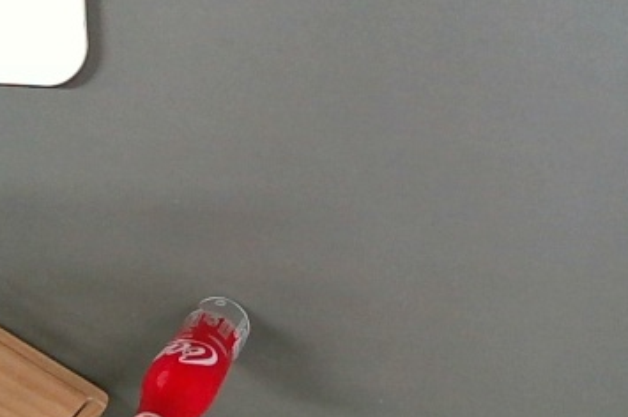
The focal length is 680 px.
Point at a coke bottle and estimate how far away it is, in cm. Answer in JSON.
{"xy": [184, 379], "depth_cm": 47.0}
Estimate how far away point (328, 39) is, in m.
0.515
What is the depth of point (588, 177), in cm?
52.8
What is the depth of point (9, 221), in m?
0.579
